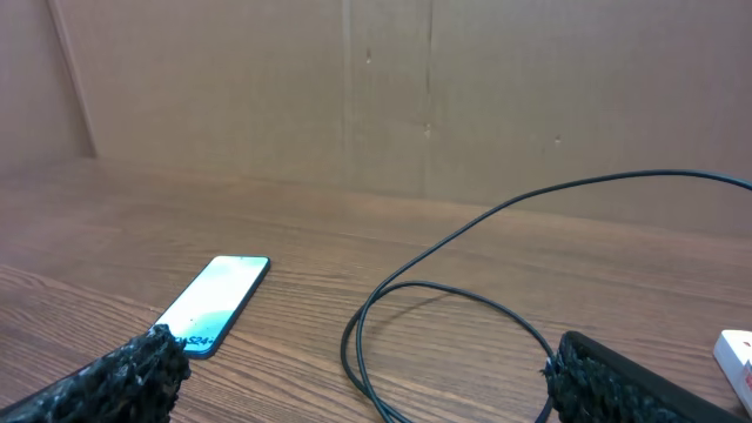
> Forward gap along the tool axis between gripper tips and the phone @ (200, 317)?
About 23 cm.
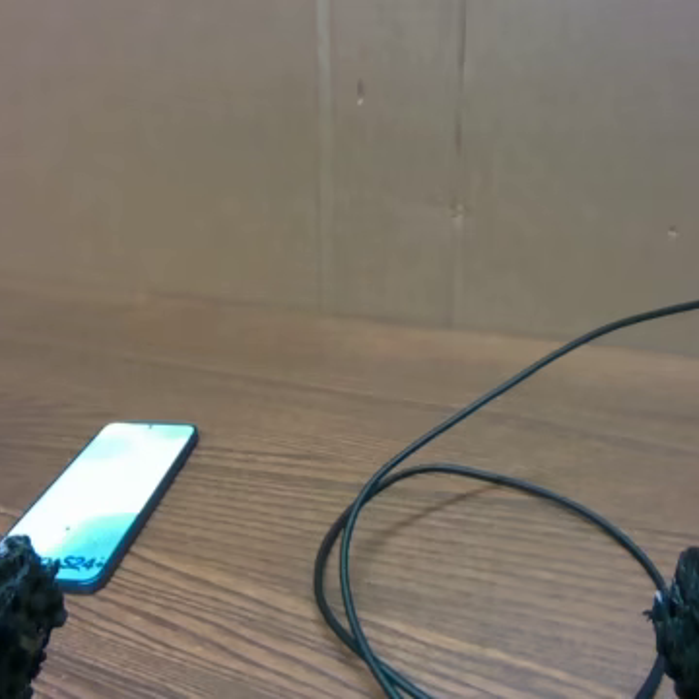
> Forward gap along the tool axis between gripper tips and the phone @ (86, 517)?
About 23 cm.
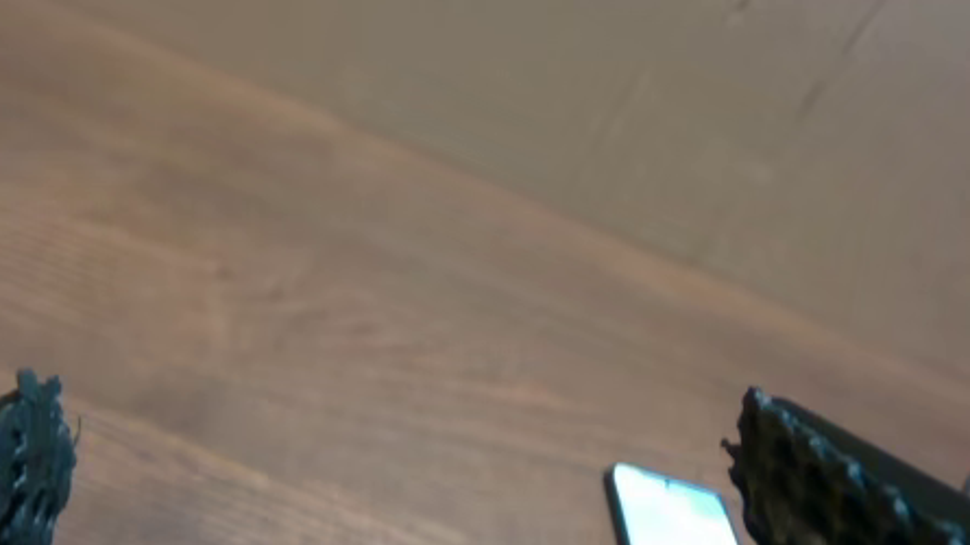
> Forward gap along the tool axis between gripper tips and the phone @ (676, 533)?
About 19 cm.
